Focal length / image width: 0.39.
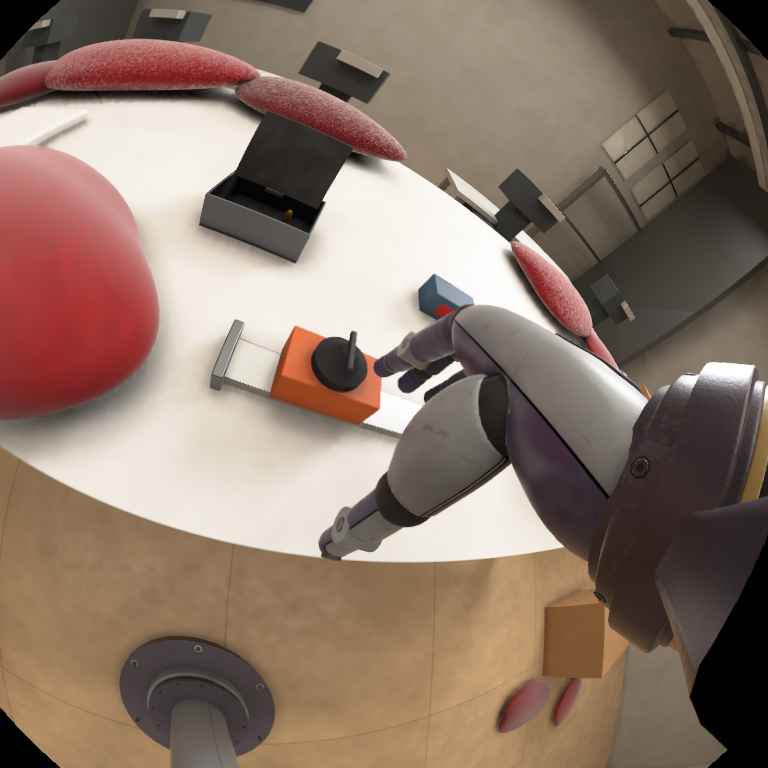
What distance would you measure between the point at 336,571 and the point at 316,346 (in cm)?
105.1

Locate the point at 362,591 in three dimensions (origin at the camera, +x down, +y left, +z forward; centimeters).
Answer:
(82.6, 8.6, 100.7)

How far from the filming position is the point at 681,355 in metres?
2.601

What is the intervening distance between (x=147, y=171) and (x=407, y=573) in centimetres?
154.2

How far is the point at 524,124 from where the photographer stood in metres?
2.383

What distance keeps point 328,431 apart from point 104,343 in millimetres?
229

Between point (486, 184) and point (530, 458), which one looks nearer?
point (530, 458)

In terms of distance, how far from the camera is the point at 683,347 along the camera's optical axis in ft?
8.485

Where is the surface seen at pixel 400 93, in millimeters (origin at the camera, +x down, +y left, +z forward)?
(-3234, -184, 2261)

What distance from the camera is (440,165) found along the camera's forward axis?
3.027 meters

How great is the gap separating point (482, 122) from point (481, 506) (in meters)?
3.975

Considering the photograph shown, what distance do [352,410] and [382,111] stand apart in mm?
3813

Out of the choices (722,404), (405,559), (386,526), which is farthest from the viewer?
(405,559)

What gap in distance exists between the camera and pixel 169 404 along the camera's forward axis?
227mm

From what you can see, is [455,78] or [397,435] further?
[455,78]

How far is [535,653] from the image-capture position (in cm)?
123.1

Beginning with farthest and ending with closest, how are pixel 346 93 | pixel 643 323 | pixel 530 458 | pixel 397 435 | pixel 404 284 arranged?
pixel 643 323 > pixel 346 93 > pixel 404 284 > pixel 397 435 > pixel 530 458

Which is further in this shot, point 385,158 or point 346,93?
point 346,93

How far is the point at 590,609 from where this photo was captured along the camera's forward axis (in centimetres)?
118.6

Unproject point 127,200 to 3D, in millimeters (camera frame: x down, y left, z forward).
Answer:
(-270, 378, 271)

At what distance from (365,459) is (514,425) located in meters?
0.266

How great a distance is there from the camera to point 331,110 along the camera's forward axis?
599mm

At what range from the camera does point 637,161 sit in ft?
7.476
